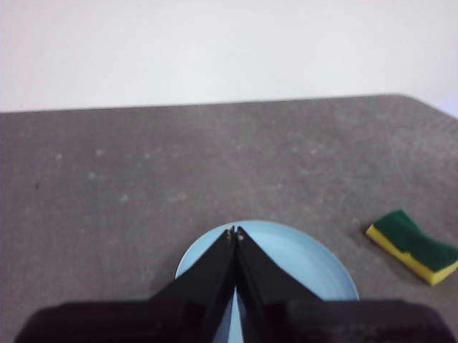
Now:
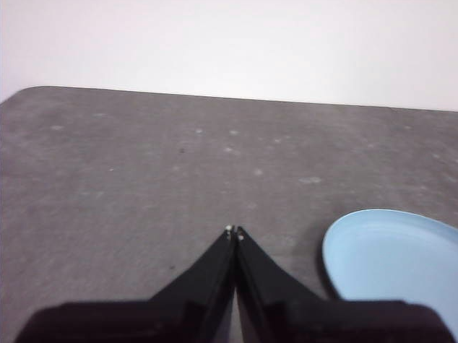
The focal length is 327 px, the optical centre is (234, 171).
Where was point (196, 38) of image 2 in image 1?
[45, 50]
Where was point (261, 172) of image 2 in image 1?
[126, 197]
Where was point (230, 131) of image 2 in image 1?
[96, 152]
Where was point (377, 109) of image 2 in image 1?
[248, 104]
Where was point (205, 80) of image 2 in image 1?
[66, 93]
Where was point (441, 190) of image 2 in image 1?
[294, 186]
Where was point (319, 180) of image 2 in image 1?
[186, 195]
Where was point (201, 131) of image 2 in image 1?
[61, 156]
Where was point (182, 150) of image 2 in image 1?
[37, 185]
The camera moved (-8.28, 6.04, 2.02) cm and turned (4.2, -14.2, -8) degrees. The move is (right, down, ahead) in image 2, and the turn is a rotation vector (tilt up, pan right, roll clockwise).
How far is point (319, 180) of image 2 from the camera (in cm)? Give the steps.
Same point in image 1: (186, 195)
Lens distortion: small
With the camera's turn undone = (186, 195) rotated by (-4.2, 14.2, 8) degrees = (263, 218)
Parallax in x = 263 - 319 = -56 px
Pixels from centre = 263 - 234 = 29 px
Depth = (focal length * move right - pixels from centre * move ahead) / parallax = (327 * (-8.28) - 29 * 2.02) / (-56) = (-2707.56 - 58.58) / (-56) = -2766.14 / (-56) = 49.4 cm
